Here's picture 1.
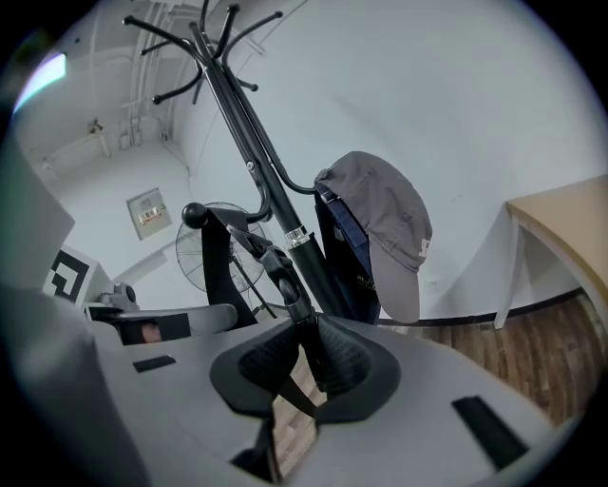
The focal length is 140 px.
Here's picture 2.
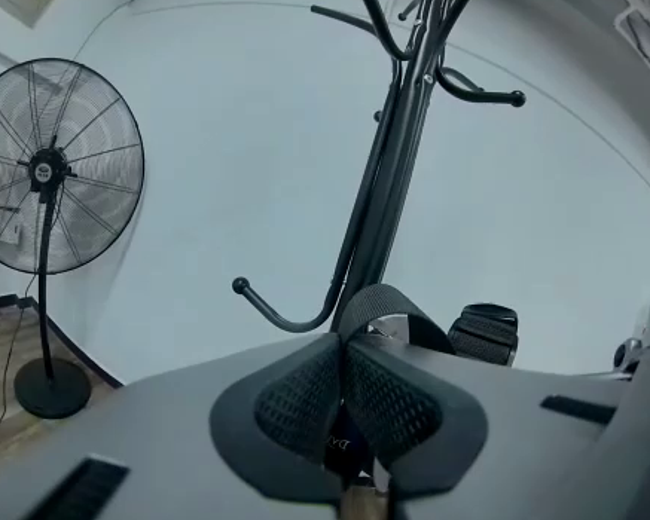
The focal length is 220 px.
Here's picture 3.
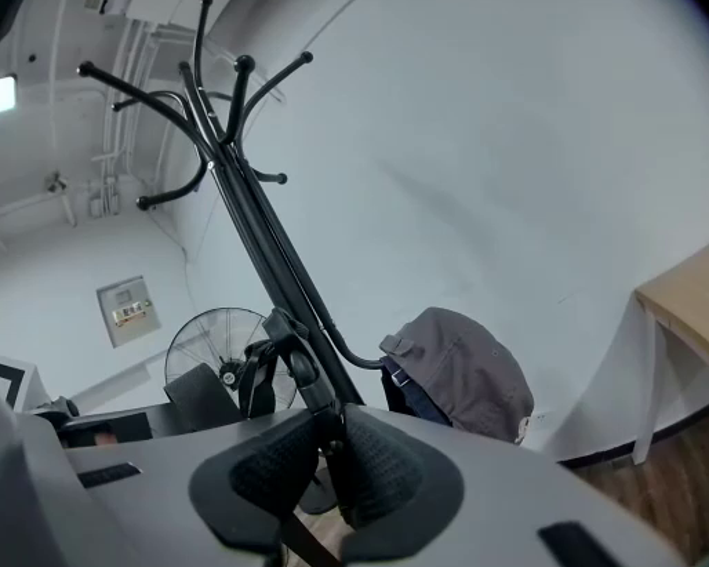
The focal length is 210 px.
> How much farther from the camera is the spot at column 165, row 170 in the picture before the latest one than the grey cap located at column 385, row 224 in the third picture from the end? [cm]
62.1
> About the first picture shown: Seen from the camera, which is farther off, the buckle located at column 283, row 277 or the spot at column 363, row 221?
spot at column 363, row 221
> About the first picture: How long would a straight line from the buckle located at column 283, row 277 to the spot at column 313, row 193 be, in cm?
15.3
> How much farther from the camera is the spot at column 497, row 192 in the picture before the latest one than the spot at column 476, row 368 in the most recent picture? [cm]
55.9
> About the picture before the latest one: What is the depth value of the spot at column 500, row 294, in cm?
78.1
